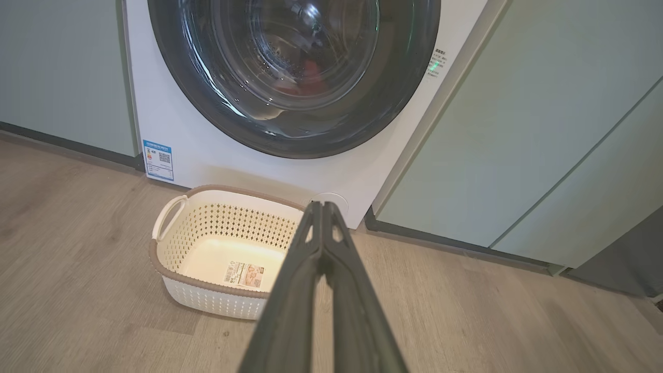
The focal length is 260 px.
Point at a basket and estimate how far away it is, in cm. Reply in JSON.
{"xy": [219, 246], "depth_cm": 60.9}
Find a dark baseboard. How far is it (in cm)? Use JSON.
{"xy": [125, 159], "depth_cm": 66.2}
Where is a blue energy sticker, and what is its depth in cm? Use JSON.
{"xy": [157, 153], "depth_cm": 62.6}
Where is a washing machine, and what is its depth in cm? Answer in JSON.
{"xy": [286, 86], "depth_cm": 53.1}
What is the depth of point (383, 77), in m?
0.471
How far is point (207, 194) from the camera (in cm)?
55.3
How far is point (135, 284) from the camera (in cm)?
49.1
